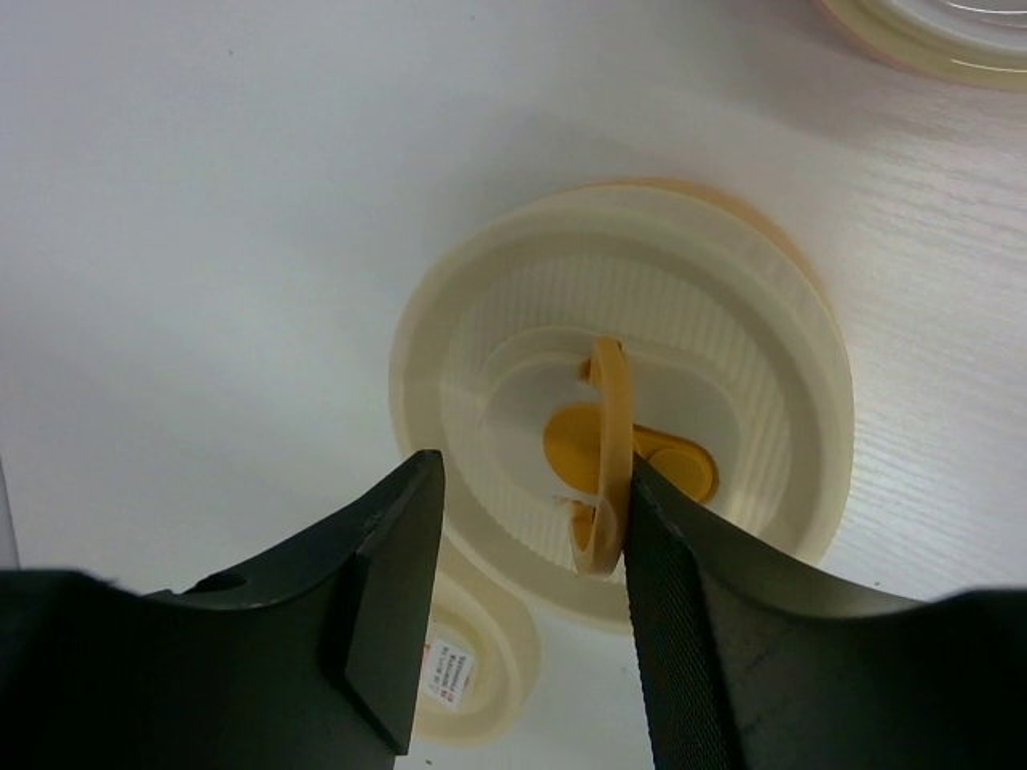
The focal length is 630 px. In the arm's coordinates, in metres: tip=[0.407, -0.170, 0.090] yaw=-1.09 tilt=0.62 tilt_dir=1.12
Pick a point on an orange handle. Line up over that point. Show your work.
Orange handle: at (597, 528)
Going straight down, the gripper lands at: (538, 452)
Error right in the picture ≈ 0.020 m
Error up in the picture ≈ -0.006 m
Picture right, in the arm's axes = (cos(yaw), sin(yaw)) = (cos(-1.09), sin(-1.09)) = (0.462, -0.887)
Picture up, in the arm's axes = (-sin(yaw), cos(yaw)) = (0.887, 0.462)
Move = error right · picture right + error up · picture up = 0.020 · (0.462, -0.887) + (-0.006) · (0.887, 0.462) = (0.004, -0.021) m
New position = tip + move = (0.407, -0.170) + (0.004, -0.021) = (0.411, -0.191) m
Length of the move = √(0.004² + (-0.021)²) = 0.021 m
Lined up already (within 0.02 m)? 0.021 ≥ 0.02, so no
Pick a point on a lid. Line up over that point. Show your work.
Lid: at (668, 268)
Going straight down, the gripper lands at: (538, 452)
Error right in the picture ≈ 0.028 m
Error up in the picture ≈ 0.047 m
Picture right, in the arm's axes = (cos(yaw), sin(yaw)) = (cos(-1.09), sin(-1.09)) = (0.462, -0.887)
Picture up, in the arm's axes = (-sin(yaw), cos(yaw)) = (0.887, 0.462)
Move = error right · picture right + error up · picture up = 0.028 · (0.462, -0.887) + 0.047 · (0.887, 0.462) = (0.055, -0.003) m
New position = tip + move = (0.407, -0.170) + (0.055, -0.003) = (0.462, -0.173) m
Length of the move = √(0.055² + (-0.003)²) = 0.055 m
Lined up already (within 0.02 m)? 0.055 ≥ 0.02, so no
